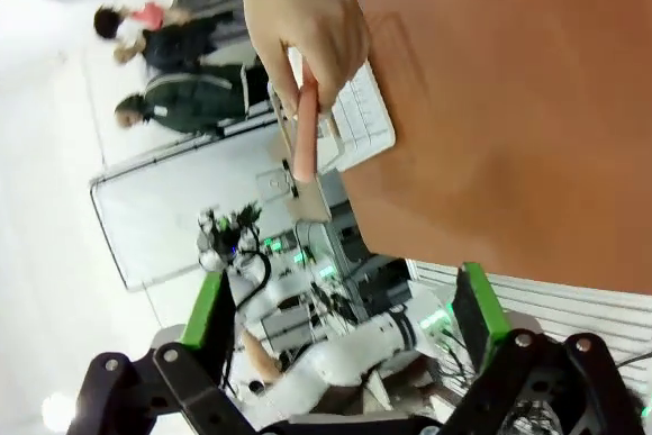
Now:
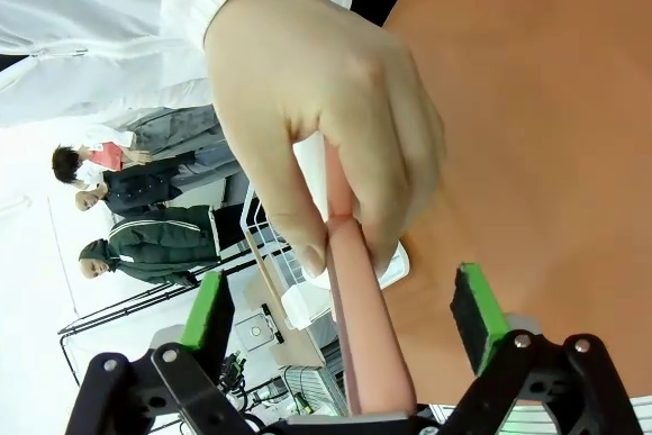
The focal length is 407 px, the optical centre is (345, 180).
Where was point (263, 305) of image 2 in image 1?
[283, 160]
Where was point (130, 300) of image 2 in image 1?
[160, 150]
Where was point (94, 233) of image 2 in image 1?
[131, 86]
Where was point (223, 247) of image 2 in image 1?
[251, 104]
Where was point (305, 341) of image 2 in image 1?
[316, 196]
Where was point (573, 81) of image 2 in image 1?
[519, 25]
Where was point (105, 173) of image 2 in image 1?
[144, 31]
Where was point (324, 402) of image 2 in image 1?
[326, 255]
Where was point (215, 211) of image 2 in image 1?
[247, 70]
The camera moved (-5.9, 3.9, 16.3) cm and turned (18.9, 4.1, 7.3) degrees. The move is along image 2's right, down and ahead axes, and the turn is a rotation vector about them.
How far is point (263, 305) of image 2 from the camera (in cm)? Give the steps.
Match in image 1: (283, 160)
Lens distortion: small
Corrected for the turn = (283, 160) rotated by (-18.9, -4.1, -7.3) degrees = (256, 308)
Parallax in x = 256 - 263 = -7 px, too small to triangulate
Depth ~ 238.1 cm
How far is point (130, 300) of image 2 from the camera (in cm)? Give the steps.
Match in image 1: (160, 150)
Lens distortion: too large to triangulate
Depth ~ 298.3 cm
